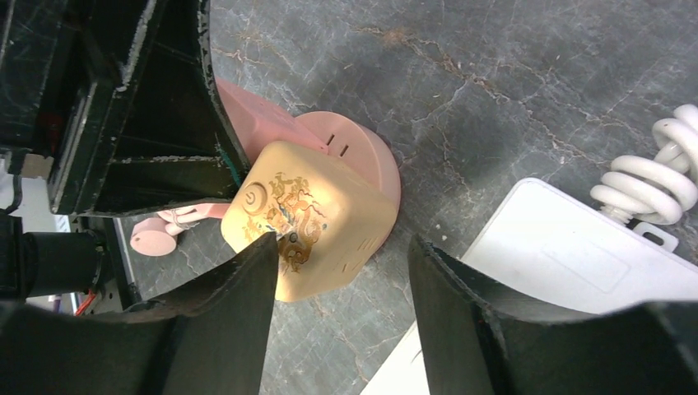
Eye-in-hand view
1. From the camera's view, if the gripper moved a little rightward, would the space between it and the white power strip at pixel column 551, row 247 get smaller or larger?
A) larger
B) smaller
B
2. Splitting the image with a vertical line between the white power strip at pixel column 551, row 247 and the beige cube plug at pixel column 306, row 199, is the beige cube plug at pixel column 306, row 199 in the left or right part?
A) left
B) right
A
